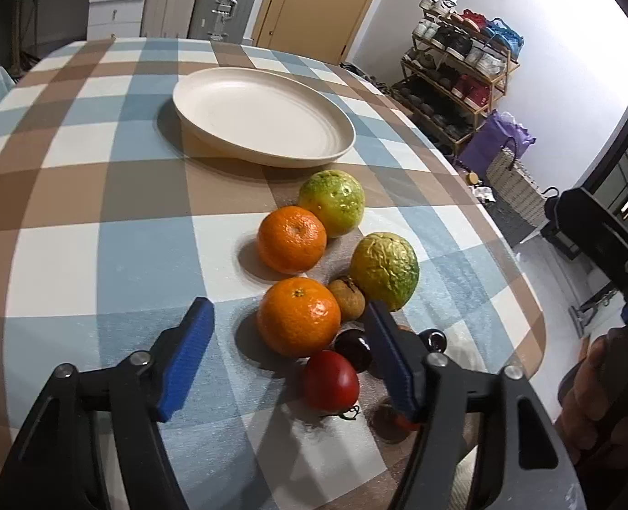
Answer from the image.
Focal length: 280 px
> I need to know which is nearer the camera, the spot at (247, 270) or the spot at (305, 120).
the spot at (247, 270)
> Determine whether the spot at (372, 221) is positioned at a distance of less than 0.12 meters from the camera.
no
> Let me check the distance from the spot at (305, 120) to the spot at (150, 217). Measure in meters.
0.220 meters
